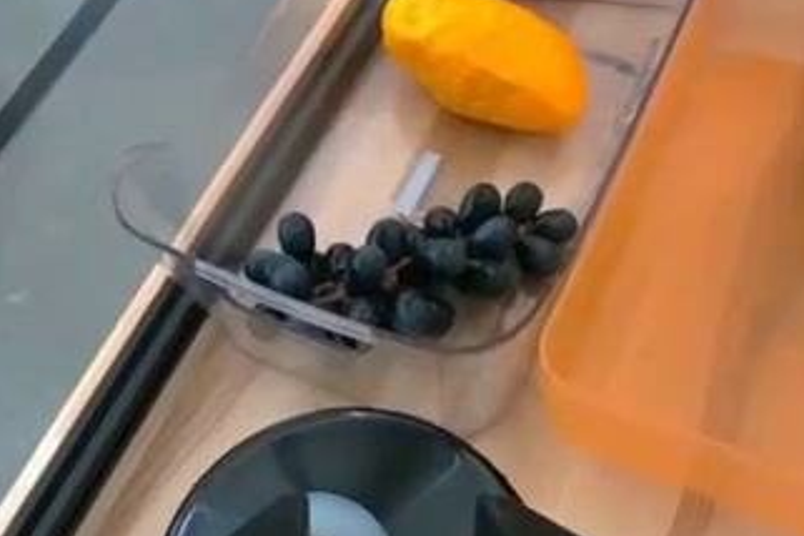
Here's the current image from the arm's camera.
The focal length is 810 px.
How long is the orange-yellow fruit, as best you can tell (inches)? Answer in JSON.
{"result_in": 4.1}
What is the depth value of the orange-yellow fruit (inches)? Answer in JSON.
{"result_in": 14.8}
